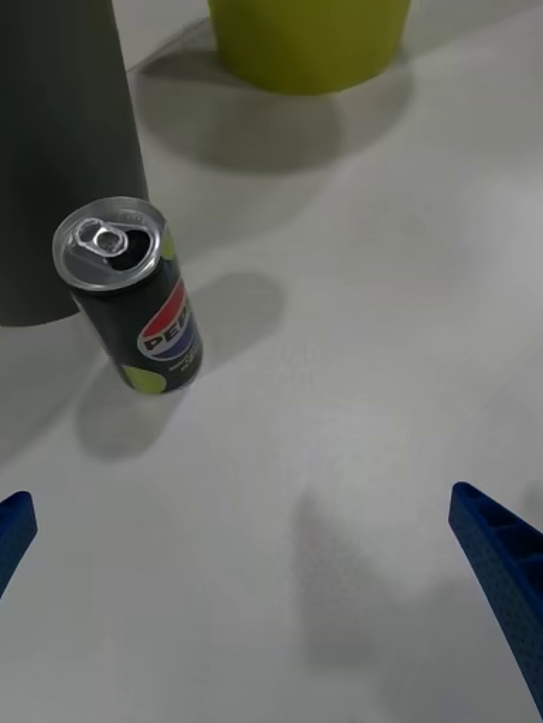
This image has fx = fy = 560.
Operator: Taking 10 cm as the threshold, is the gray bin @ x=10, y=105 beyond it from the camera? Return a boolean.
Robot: True
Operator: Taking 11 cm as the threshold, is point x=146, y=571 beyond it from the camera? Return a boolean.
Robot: True
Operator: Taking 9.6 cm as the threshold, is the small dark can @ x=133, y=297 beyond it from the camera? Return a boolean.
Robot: True
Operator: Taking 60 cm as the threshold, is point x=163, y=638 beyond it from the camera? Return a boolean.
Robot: False
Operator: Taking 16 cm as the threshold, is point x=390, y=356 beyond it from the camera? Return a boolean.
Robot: True
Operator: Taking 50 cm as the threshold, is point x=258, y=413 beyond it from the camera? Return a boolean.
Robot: False
